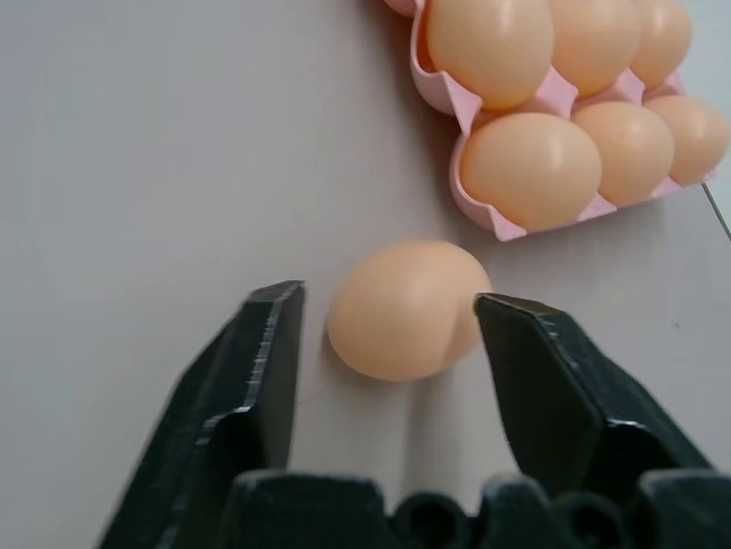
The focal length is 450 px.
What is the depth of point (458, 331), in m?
0.114
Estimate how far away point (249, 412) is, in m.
0.061
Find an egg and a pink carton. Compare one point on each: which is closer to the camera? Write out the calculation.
Egg: pixel (402, 323), depth ≈ 10.7 cm
Pink carton: pixel (554, 97), depth ≈ 15.7 cm
Depths: 10.7 < 15.7
Answer: egg
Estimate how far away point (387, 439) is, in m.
0.125
